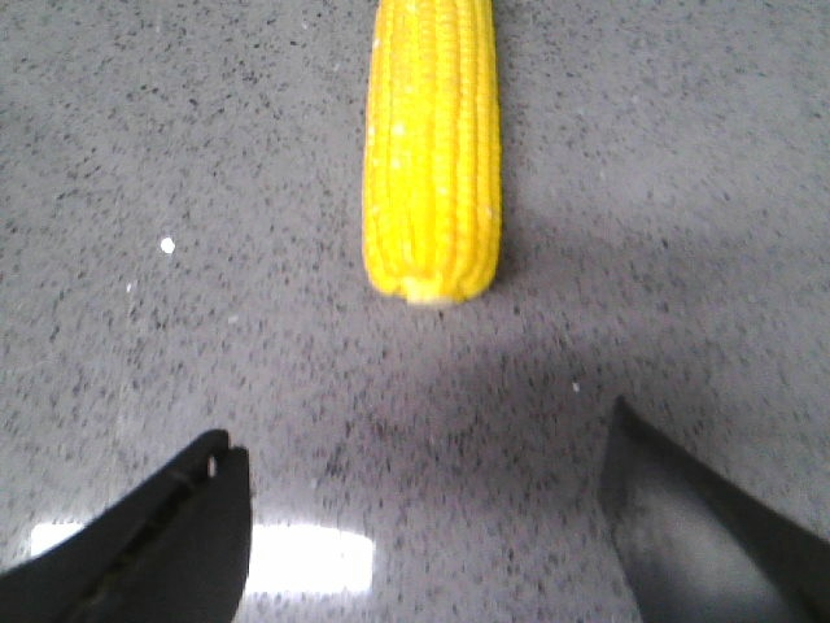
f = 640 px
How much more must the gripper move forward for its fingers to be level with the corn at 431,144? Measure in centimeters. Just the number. 13.2
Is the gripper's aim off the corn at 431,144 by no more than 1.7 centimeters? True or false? false
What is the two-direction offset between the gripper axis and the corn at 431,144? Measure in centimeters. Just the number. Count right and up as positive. 0.3, 4.2
